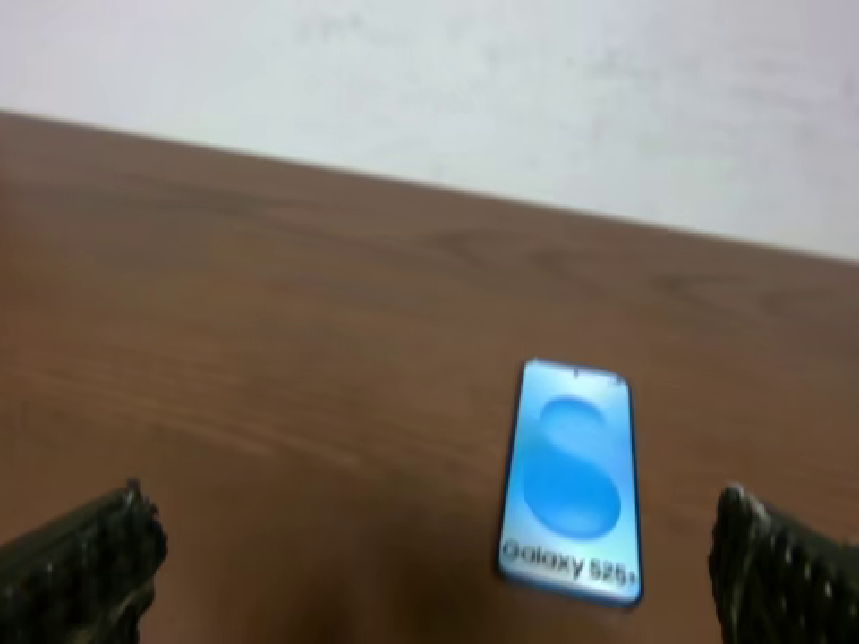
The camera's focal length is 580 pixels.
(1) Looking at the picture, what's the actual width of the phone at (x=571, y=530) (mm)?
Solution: That'd be about 75 millimetres.
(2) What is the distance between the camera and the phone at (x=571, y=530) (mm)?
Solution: Close to 309 millimetres.
